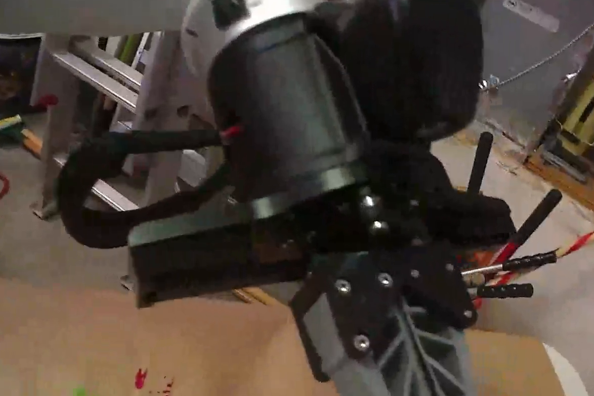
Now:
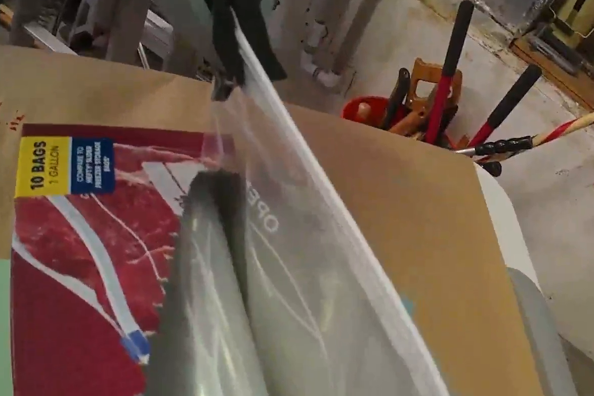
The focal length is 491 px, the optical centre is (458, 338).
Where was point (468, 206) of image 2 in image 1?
[547, 394]
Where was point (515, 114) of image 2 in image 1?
[538, 232]
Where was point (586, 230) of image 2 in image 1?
out of view
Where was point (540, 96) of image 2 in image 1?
[557, 208]
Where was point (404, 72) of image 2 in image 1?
hidden
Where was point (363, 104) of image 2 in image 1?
hidden
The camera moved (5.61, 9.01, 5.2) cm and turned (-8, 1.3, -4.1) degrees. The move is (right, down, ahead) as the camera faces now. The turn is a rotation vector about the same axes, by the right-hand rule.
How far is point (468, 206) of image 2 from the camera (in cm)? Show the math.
Match in image 1: (547, 394)
Lens distortion: small
Without the rotation = (547, 394) rotated by (8, -1.3, 4.1) degrees = (533, 331)
Shift in y = 331 - 206 = 125 px
Pixels from centre = 331 - 338 = -7 px
Depth = (focal length * move down - pixels from centre * move ahead) / shift = (491 * 9.01 - (-7) * 5.2) / 125 = (4423.91 - (-36.4)) / 125 = 4460.31 / 125 = 35.7 cm
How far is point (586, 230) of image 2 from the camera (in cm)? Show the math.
Match in image 1: out of view, so can't triangulate
Estimated depth ~ 129.5 cm
